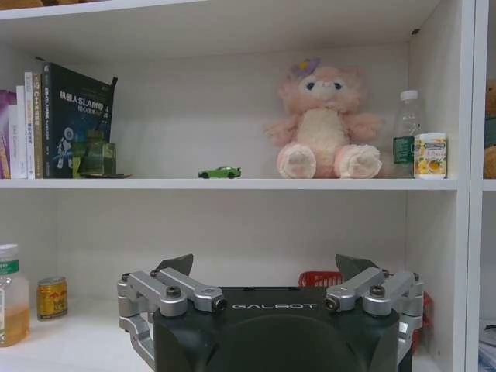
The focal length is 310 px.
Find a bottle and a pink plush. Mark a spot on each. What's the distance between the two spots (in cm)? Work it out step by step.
Bottle: pixel (14, 286), depth ≈ 63.4 cm
Pink plush: pixel (322, 97), depth ≈ 63.0 cm
Difference across the image ≈ 75.5 cm
Depth difference = 63.4 - 63.0 = 0.4 cm
Distance = sqrt(difference across the image^2 + depth difference^2) = sqrt(75.5^2 + 0.4^2) = 75.5 cm
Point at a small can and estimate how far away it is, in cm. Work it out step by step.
Position in the image: (52, 288)
Edge pixels: (52, 277), (52, 318)
Span in pixels = 318 - 277 = 41 px
True span ≈ 9.7 cm
Depth = focal length * true span / span in pixels = 310 * 9.7 / 41 = 73.3 cm
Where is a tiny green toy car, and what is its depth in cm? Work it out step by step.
Position in the image: (222, 172)
Edge pixels: (199, 172), (240, 172)
Span in pixels = 240 - 199 = 41 px
True span ≈ 7.8 cm
Depth = focal length * true span / span in pixels = 310 * 7.8 / 41 = 59.0 cm
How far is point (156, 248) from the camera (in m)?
0.840
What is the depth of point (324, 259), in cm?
76.8
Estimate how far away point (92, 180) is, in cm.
59.7
